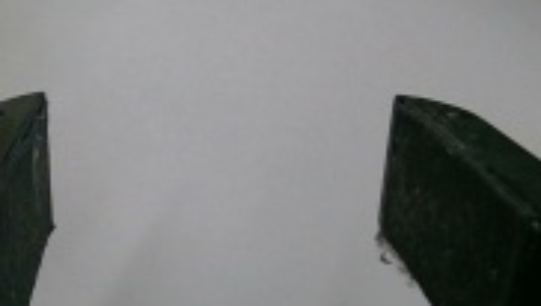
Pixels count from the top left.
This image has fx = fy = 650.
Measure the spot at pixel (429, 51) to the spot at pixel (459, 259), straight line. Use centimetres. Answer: The spot at pixel (459, 259) lies at a distance from the spot at pixel (429, 51) of about 19.8 cm.
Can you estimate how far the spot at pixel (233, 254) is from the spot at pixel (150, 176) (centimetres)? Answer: The spot at pixel (150, 176) and the spot at pixel (233, 254) are 3.5 cm apart.
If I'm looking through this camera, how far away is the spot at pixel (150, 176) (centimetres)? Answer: The distance from the camera to the spot at pixel (150, 176) is 19.9 cm.
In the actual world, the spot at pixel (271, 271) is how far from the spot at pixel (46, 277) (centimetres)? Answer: The 3D distance between the spot at pixel (271, 271) and the spot at pixel (46, 277) comes to 6.8 cm.
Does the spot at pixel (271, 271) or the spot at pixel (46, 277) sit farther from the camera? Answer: From the camera's viewpoint, the farther of the spot at pixel (271, 271) and the spot at pixel (46, 277) is the spot at pixel (271, 271).
